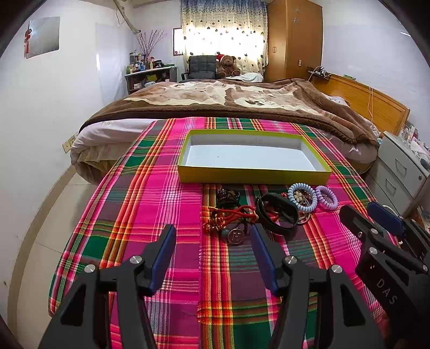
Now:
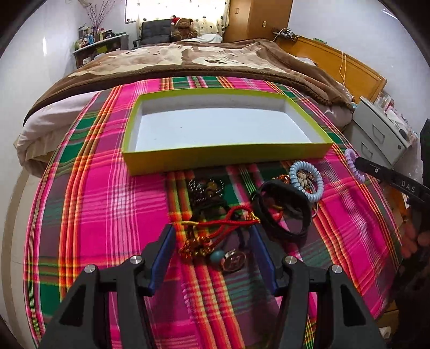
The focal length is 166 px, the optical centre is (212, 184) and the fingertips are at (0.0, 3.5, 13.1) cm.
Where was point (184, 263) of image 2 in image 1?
[204, 233]
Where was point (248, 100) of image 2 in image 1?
[272, 140]
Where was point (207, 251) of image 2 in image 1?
[219, 227]
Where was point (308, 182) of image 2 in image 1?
[304, 199]
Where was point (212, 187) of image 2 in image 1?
[231, 192]
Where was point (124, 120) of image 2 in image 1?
[177, 147]
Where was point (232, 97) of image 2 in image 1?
[258, 138]
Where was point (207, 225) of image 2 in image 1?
[223, 211]
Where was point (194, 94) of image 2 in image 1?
[230, 133]
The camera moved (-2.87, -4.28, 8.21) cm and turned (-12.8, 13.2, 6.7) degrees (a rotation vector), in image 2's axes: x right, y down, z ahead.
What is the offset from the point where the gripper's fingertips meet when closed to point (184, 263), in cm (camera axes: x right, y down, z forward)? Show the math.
Same point in image 1: (204, 233)
Lens distortion: small
Without the rotation = (204, 233) rotated by (12.8, -13.2, -6.7) degrees = (169, 198)
Parallax in y = 198 - 263 = -65 px
Pixels from centre = 198 - 184 = 14 px
Depth = (focal length * move down - pixels from centre * move ahead) / parallax = (166 * (-4.28) - 14 * 8.21) / (-65) = (-710.48 - 114.94) / (-65) = -825.42 / (-65) = 12.7 cm
Right of the camera: about -2.3 cm
Down from the camera: about 6.6 cm
Offset = (right, down, depth) - fingertips = (-2.3, 6.6, 12.7) - (0.0, 3.5, 13.1) = (-2.3, 3.1, -0.4) cm
If I closed now, would that point be between the fingertips? no
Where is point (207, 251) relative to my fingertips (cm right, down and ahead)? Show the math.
Same point in image 1: (219, 227)
Lens distortion: small
Without the rotation = (219, 227) rotated by (12.8, -13.2, -6.7) degrees = (183, 190)
Parallax in y = 190 - 251 = -61 px
Pixels from centre = 190 - 184 = 6 px
Depth = (focal length * move down - pixels from centre * move ahead) / parallax = (166 * (-4.28) - 6 * 8.21) / (-61) = (-710.48 - 49.26) / (-61) = -759.74 / (-61) = 12.5 cm
Right of the camera: about -0.4 cm
Down from the camera: about 5.3 cm
Offset = (right, down, depth) - fingertips = (-0.4, 5.3, 12.5) - (0.0, 3.5, 13.1) = (-0.4, 1.8, -0.6) cm
If I closed now, would that point be between the fingertips? maybe
